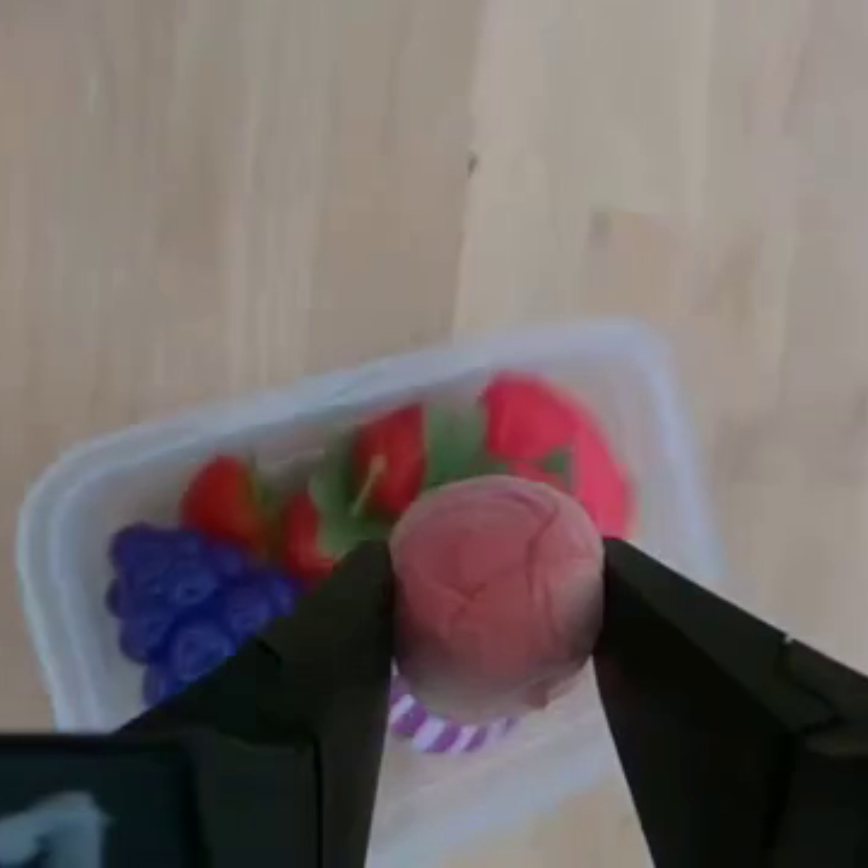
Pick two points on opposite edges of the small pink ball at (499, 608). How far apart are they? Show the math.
Real size ~ 2.8 cm
Endpoints: (493, 478), (504, 712)
Size in the image = sqrt((504 - 493)**2 + (712 - 478)**2) = 234 px
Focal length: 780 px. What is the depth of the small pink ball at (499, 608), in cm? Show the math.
Depth = focal length * real size / size in the image = 780 * 2.8 / 234 = 9.3 cm
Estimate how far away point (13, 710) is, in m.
0.206
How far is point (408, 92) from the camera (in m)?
0.242
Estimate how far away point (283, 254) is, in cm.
22.9
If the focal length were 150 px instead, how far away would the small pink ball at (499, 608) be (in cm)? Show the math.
Depth = focal length * real size / size in the image = 150 * 2.8 / 234 = 1.8 cm
